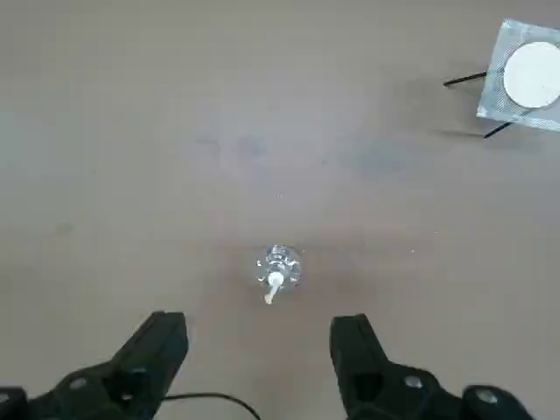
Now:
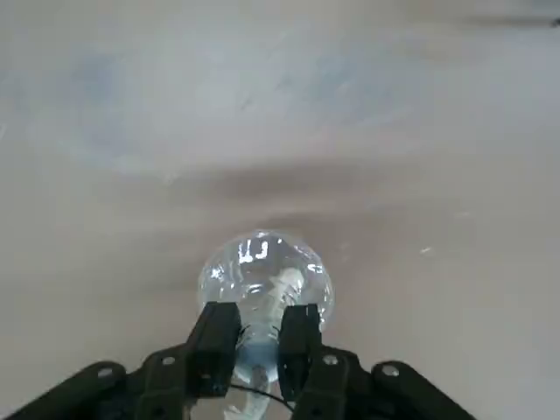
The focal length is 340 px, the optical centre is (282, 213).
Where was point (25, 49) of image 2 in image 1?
[225, 133]
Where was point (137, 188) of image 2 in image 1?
[263, 202]
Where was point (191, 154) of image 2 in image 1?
[291, 187]
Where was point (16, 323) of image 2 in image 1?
[188, 266]
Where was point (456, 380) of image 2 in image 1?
[429, 338]
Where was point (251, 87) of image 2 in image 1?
[325, 158]
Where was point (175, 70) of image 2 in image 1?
[290, 147]
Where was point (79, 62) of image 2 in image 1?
[247, 140]
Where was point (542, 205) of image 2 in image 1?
[480, 233]
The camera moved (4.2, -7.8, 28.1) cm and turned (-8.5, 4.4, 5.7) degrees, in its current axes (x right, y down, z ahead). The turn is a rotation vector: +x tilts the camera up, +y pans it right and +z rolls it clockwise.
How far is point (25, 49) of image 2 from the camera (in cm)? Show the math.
Same point in image 1: (225, 133)
Lens distortion: small
Without the rotation = (225, 133) rotated by (8.5, -4.4, -5.7) degrees = (184, 83)
Parallax in x = 184 - 25 = 159 px
Pixels from centre = 184 - 282 = -98 px
Depth = (focal length * move right - pixels from centre * move ahead) / parallax = (340 * 4.2 - (-98) * 28.1) / 159 = (1428 - (-2753.8)) / 159 = 4181.8 / 159 = 26.3 cm
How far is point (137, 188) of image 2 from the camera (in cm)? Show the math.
Same point in image 1: (263, 202)
Lens distortion: small
Without the rotation = (263, 202) rotated by (8.5, -4.4, -5.7) degrees = (233, 154)
Parallax in x = 233 - 137 = 96 px
Pixels from centre = 233 - 282 = -49 px
Depth = (focal length * move right - pixels from centre * move ahead) / parallax = (340 * 4.2 - (-49) * 28.1) / 96 = (1428 - (-1376.9)) / 96 = 2804.9 / 96 = 29.2 cm
